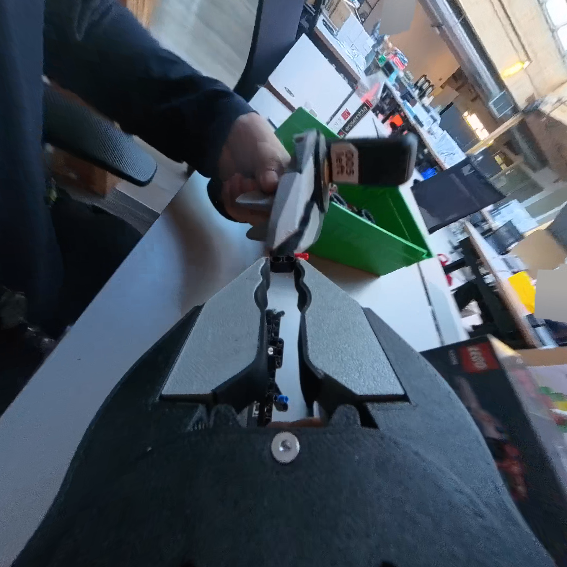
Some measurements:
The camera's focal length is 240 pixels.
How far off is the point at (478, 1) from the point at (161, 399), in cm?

770.8 cm.

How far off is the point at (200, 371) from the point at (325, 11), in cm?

641.3 cm.

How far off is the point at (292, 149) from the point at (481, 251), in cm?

204.3 cm.

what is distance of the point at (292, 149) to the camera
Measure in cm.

42.0 cm.

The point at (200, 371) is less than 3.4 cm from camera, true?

No.

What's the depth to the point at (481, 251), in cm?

181.2 cm.

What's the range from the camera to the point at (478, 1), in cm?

439.6 cm.

